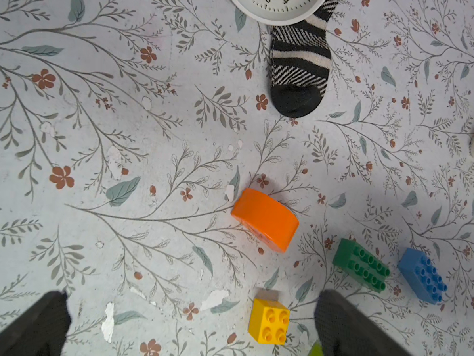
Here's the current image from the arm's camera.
Prompt: To grasp the yellow brick near (268, 322), what opening width is needed (cm)? Just the number.
Response: 3.7

Prompt: wondering how long the dark green long brick near (356, 261) is
(in cm) Just the number.
Response: 6.6

Prompt: Quick check: width of the dark green long brick near (356, 261) (cm)? Just the number.
Response: 3.3

Prompt: please estimate depth for the yellow brick near (268, 322)
(in cm) Just the number.
Response: 25.8

Prompt: Guess how far the dark green long brick near (356, 261) is from the lens. (in cm) Just the number.
Response: 30.3

